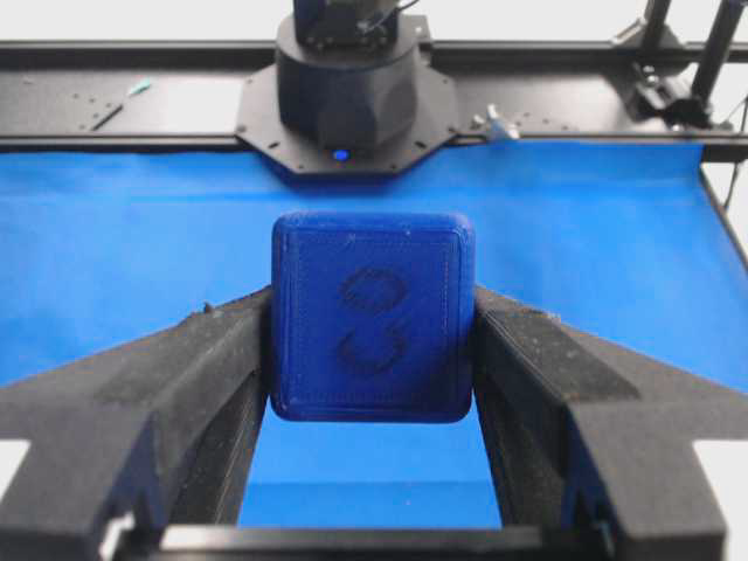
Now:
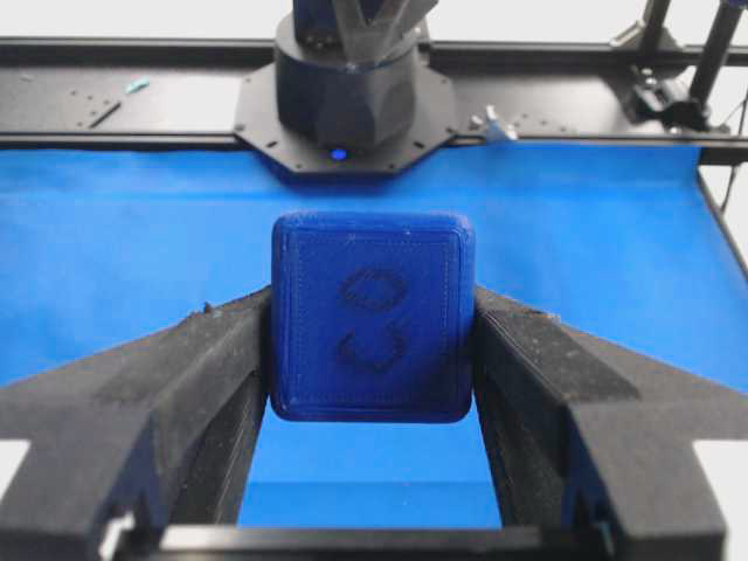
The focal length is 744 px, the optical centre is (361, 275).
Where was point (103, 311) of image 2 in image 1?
[104, 312]
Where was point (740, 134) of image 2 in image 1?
[742, 131]
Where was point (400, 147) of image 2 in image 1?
[401, 147]
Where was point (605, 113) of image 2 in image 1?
[607, 111]
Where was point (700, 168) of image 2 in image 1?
[703, 166]
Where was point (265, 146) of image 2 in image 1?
[267, 147]
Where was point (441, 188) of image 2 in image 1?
[442, 188]
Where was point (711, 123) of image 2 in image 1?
[713, 120]
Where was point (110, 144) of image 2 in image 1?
[112, 146]
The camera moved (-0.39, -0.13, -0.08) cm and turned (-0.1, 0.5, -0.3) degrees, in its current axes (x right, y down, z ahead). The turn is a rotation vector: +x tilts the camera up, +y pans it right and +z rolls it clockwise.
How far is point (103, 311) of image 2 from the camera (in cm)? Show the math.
Same point in image 1: (104, 312)
Lens distortion: small
Without the rotation = (104, 312) rotated by (0.1, -0.5, 0.3) degrees = (97, 309)
Parallax in x = 97 − 103 = -6 px, too small to triangulate
Depth by eye ≈ 54.9 cm
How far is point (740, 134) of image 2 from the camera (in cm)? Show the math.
Same point in image 1: (742, 131)
Lens distortion: small
Without the rotation = (742, 131) rotated by (0.1, -0.5, 0.3) degrees = (735, 132)
Parallax in x = 735 − 740 = -5 px, too small to triangulate
Depth by eye ≈ 68.6 cm
